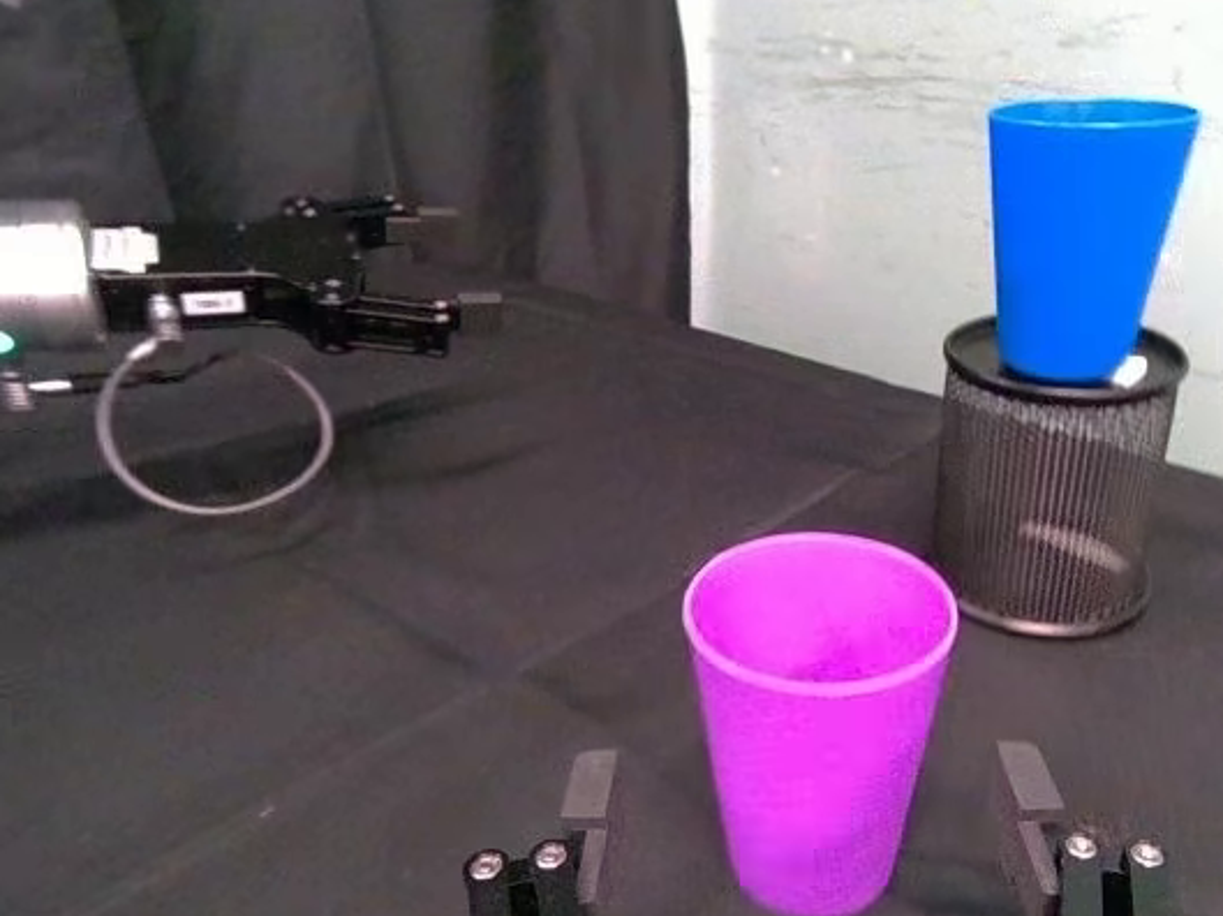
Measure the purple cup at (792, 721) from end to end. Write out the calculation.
Real size ≈ 9.4 cm
Opposite edges: (747, 891), (841, 536)
Size in pixels = √((841 - 747)² + (891 - 536)²) = 367 px
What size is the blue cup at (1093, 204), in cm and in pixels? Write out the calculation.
Real size ≈ 9.5 cm
Opposite edges: (1093, 100), (1093, 380)
Size in pixels = 380 - 100 = 280 px
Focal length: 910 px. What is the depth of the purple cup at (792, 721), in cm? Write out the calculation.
Depth = focal length × real size / size in pixels = 910 × 9.4 / 367 = 23.3 cm
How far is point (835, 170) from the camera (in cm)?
90.6
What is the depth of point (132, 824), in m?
0.256
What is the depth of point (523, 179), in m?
0.921
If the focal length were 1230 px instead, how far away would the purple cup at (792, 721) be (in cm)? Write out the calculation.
Depth = focal length × real size / size in pixels = 1230 × 9.4 / 367 = 31.5 cm
